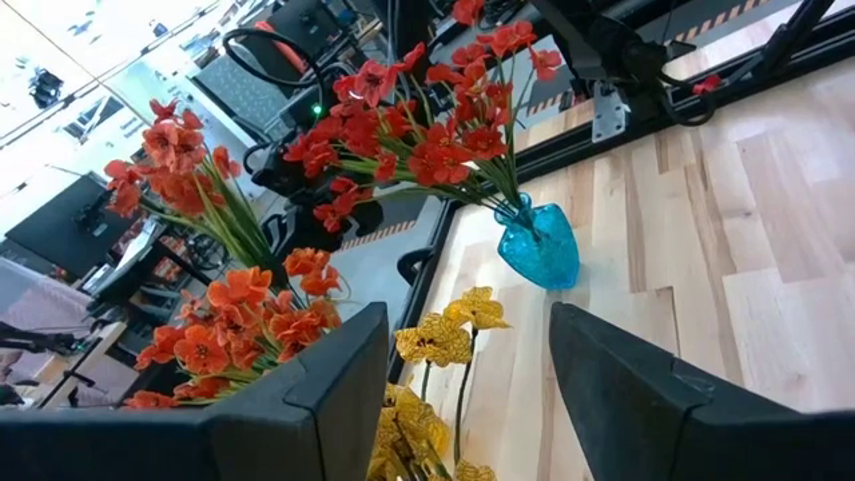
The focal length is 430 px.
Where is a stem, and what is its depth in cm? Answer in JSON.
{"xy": [464, 393], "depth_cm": 51.9}
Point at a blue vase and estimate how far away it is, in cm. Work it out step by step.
Location: (539, 251)
Edges: (499, 245), (573, 237)
Size in pixels = √((573 − 499)² + (245 − 237)²) = 74 px
Actual size ≈ 8.9 cm
Distance from the camera = focal length × actual size / size in pixels = 430 × 8.9 / 74 = 51.7 cm
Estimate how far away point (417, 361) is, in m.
0.191
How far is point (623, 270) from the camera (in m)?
0.496
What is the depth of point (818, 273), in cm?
36.4
